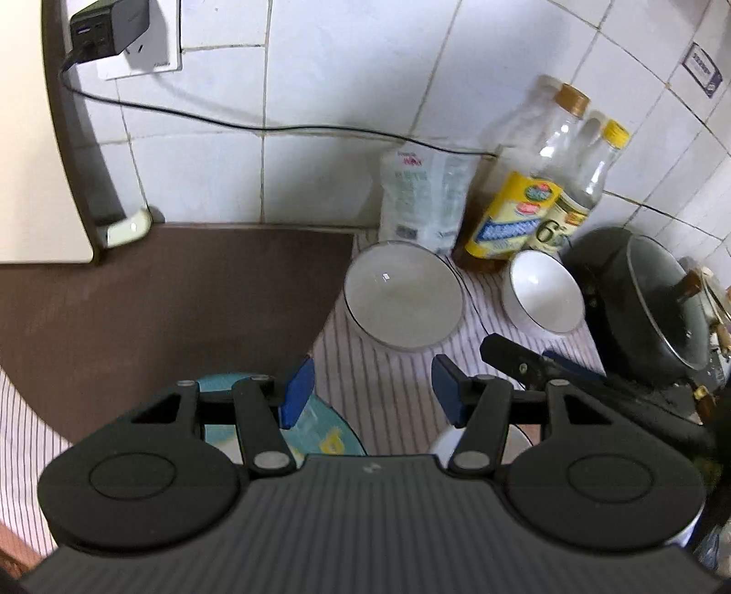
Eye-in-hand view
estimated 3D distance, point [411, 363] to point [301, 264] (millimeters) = 165
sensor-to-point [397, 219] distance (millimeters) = 372
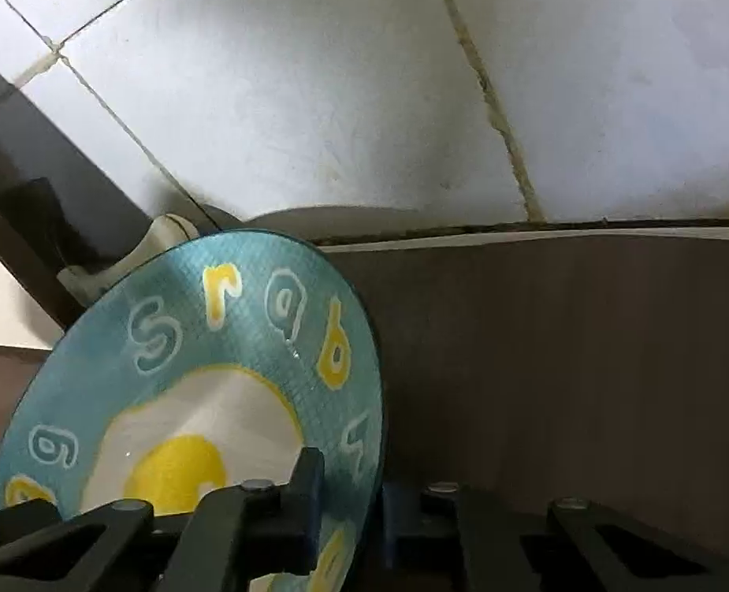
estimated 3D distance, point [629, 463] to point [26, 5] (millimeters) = 270
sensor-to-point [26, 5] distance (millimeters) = 190
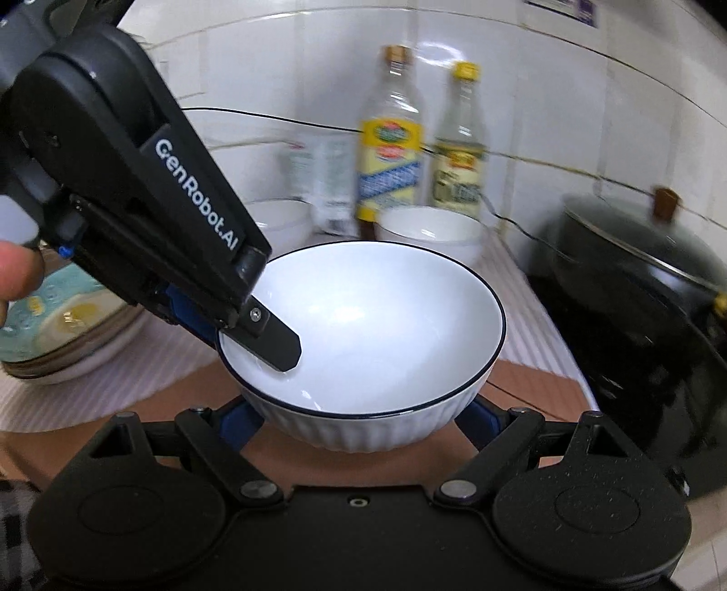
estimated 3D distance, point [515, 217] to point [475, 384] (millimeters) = 438
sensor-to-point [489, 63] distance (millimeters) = 329
